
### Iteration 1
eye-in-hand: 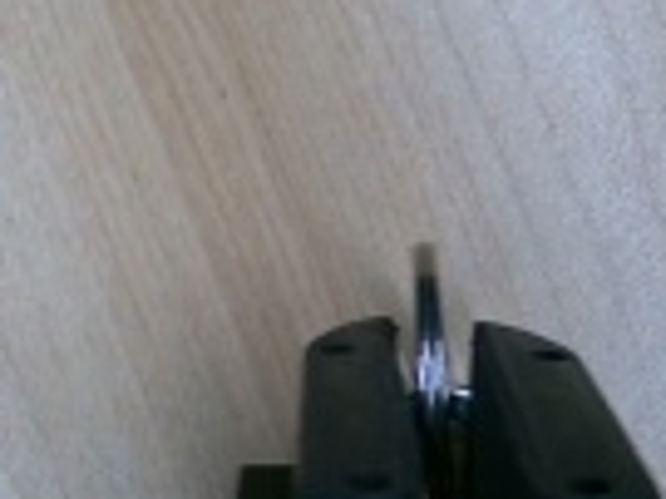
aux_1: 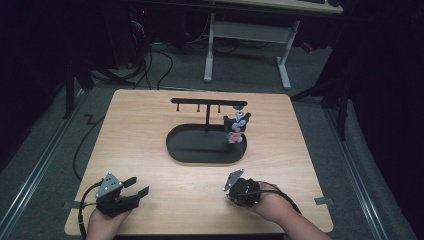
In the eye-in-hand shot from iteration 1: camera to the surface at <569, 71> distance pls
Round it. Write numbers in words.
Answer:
Thirteen centimetres.
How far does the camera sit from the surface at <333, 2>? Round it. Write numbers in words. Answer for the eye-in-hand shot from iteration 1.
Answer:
Twelve centimetres.

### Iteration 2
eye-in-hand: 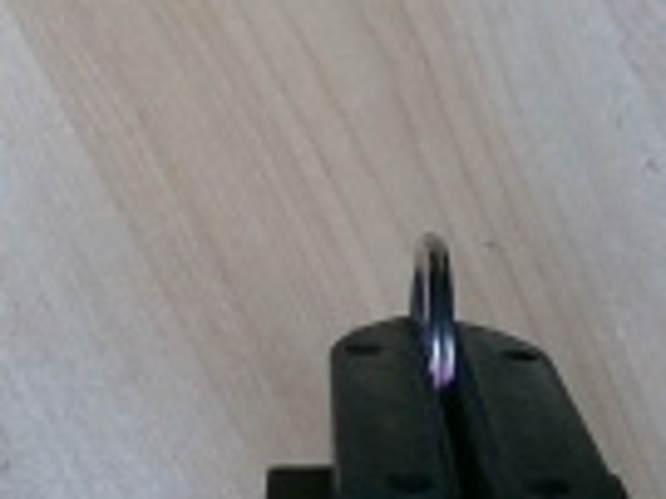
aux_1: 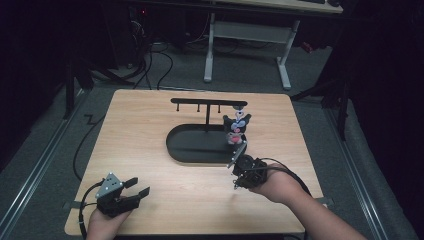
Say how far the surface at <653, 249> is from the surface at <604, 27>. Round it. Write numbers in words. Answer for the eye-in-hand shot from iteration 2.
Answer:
Four centimetres.

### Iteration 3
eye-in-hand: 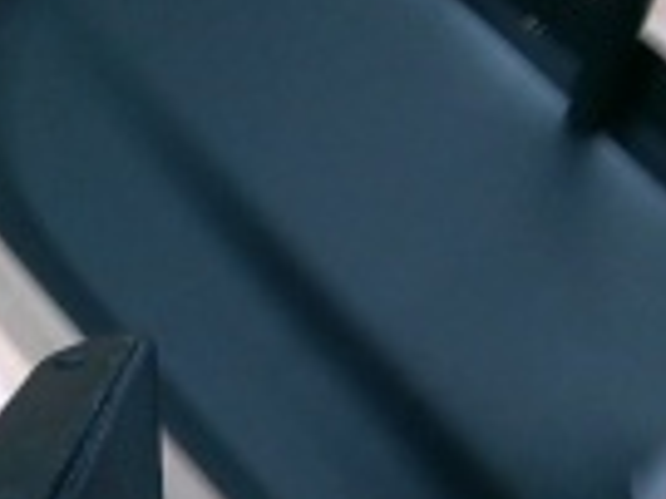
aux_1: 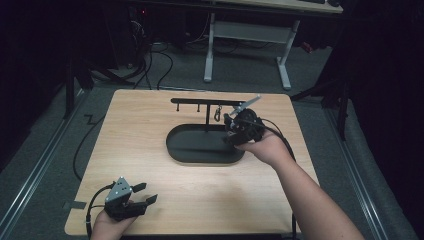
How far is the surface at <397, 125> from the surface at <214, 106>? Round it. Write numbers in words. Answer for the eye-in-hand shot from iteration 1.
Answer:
Two centimetres.
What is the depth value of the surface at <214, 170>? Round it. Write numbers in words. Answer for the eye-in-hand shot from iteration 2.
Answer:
Nineteen centimetres.
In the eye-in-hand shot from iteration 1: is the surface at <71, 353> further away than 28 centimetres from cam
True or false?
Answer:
False.
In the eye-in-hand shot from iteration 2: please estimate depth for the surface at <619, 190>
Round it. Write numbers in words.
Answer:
Nineteen centimetres.
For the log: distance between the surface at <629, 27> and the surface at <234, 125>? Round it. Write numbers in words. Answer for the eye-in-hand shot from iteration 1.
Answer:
Five centimetres.
